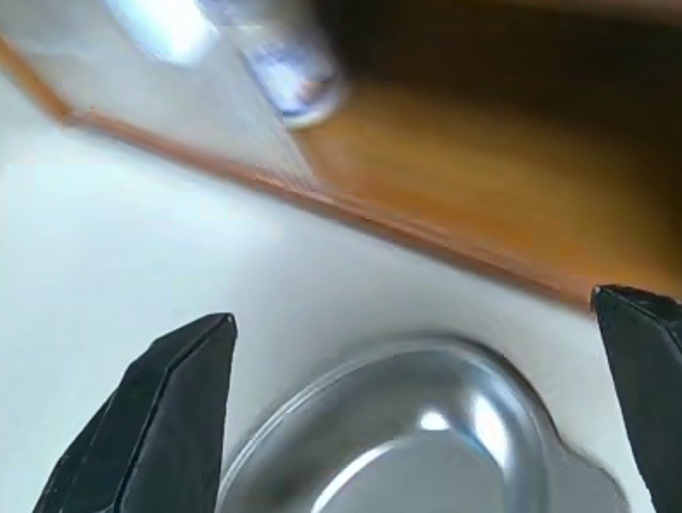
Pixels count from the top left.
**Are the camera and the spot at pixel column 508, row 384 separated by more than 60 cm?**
No

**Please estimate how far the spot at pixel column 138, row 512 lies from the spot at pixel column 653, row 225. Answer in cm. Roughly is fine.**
24

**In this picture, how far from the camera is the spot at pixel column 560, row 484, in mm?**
235

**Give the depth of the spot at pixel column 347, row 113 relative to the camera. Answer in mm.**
348

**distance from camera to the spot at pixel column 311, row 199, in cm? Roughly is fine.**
35

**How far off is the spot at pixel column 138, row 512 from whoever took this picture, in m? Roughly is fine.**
0.07

